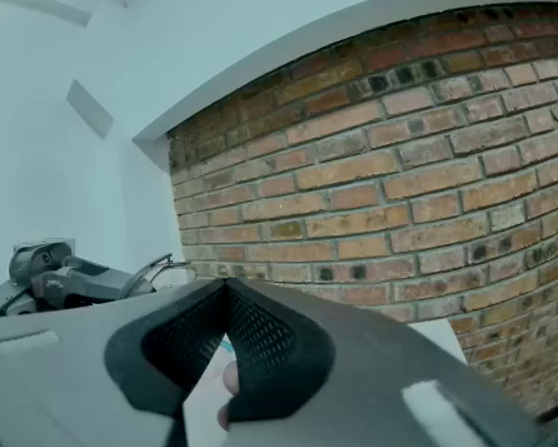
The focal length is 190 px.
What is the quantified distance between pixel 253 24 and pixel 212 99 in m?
0.24

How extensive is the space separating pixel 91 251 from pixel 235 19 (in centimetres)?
78.7

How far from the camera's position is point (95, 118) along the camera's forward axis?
39.4 cm

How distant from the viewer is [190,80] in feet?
1.17

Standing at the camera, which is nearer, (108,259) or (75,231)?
(75,231)

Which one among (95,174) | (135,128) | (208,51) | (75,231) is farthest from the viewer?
(135,128)

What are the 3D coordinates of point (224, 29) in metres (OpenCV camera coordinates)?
(-0.102, -0.461, 0.294)

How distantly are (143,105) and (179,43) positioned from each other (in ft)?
0.79

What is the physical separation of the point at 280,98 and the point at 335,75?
0.513 feet

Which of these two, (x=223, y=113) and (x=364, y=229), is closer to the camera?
(x=364, y=229)

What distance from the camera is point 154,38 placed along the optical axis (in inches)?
14.08

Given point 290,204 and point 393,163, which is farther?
point 290,204

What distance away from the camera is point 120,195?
494 mm

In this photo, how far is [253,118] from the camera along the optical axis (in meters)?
0.48

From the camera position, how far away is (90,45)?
11.97 inches

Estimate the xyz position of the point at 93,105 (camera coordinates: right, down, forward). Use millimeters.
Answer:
(-651, -408, 376)

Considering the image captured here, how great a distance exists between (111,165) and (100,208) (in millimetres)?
159

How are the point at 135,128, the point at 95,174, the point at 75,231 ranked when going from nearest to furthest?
1. the point at 75,231
2. the point at 95,174
3. the point at 135,128

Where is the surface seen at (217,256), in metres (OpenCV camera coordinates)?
(-0.202, 0.114, 0.612)

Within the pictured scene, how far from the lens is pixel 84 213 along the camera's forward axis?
0.40 m

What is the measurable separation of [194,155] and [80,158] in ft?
1.34

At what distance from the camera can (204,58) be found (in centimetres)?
32.9

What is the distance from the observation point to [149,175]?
0.58 meters
